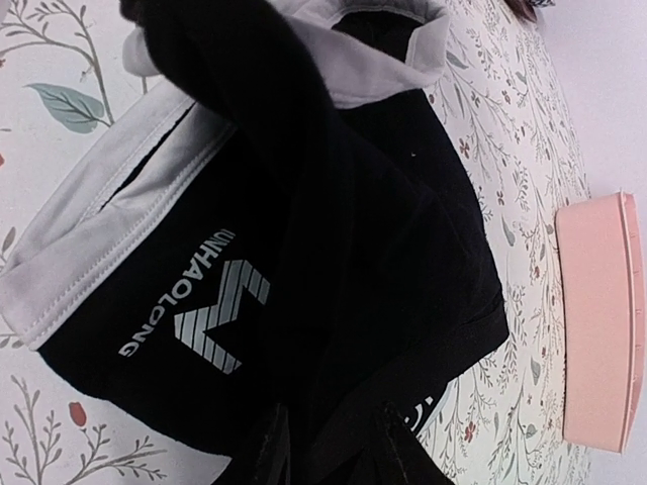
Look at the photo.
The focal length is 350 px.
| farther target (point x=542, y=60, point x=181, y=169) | point x=542, y=60 |
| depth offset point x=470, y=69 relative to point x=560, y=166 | -11.5cm |
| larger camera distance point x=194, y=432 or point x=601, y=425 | point x=601, y=425 |
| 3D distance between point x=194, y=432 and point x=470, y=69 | 31.3cm |
